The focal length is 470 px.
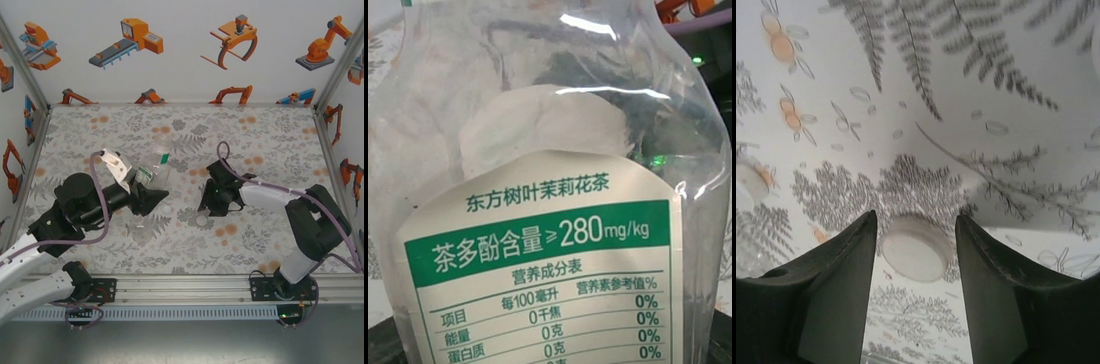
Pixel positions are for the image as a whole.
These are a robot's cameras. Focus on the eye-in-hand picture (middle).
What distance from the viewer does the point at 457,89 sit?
0.07 m

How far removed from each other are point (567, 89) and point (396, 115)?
0.03 metres

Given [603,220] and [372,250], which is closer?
[603,220]

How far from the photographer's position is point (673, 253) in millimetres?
72

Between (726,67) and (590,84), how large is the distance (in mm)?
233

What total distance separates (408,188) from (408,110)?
1.2 centimetres

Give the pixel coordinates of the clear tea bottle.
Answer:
(546, 230)

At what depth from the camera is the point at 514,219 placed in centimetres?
6.7

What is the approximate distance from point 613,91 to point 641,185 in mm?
15

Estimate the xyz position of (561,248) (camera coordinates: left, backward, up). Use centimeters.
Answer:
(-0.2, -7.0, -1.0)

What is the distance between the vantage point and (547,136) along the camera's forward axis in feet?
0.22

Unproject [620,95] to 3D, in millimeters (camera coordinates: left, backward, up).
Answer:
(-11, -71, 13)

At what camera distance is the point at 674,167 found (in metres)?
0.07

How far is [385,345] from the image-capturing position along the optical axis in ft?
0.28

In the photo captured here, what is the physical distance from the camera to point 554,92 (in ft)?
0.23

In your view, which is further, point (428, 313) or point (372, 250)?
point (372, 250)

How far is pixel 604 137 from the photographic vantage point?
6.9 centimetres
